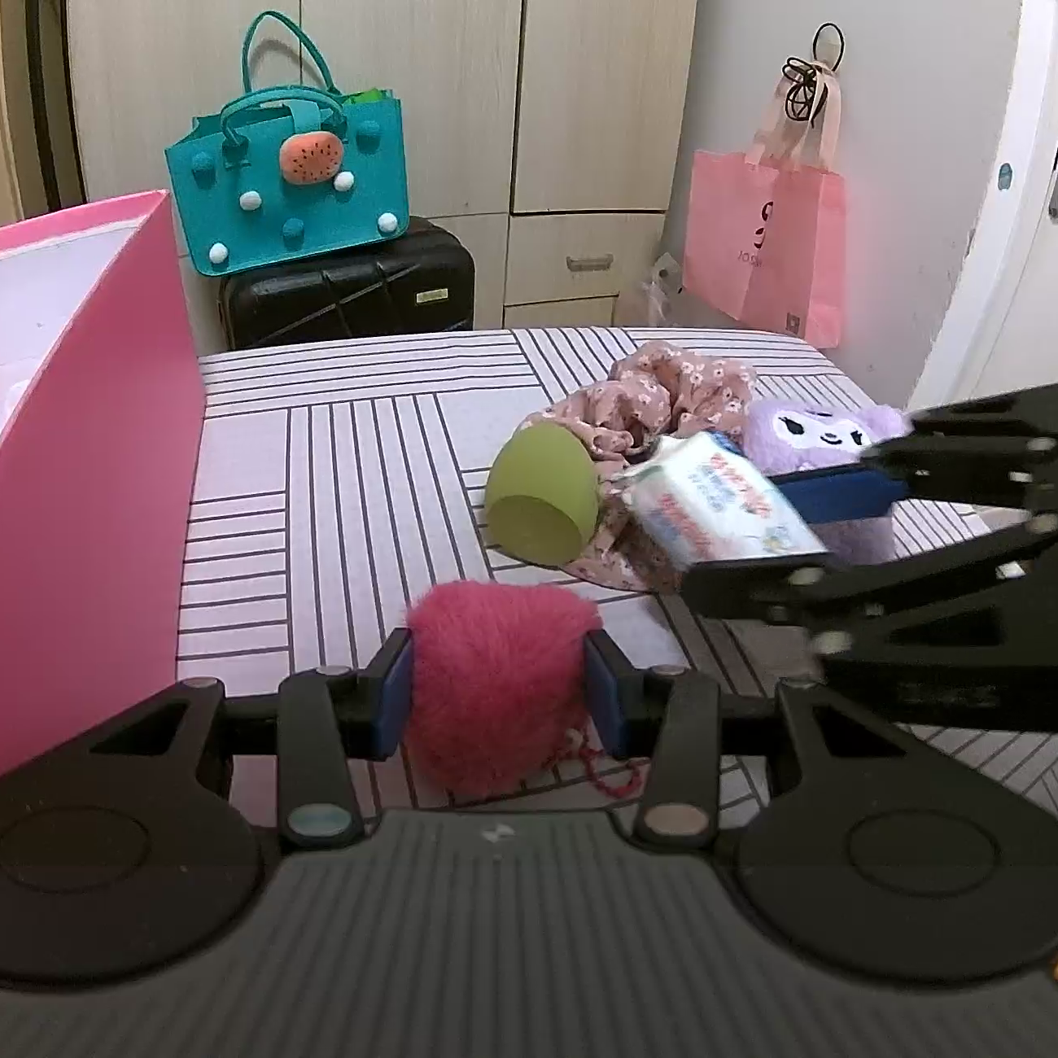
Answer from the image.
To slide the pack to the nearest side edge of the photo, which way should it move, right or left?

Right

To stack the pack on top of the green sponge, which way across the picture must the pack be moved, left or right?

Left

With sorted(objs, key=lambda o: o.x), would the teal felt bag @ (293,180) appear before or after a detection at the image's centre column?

Before

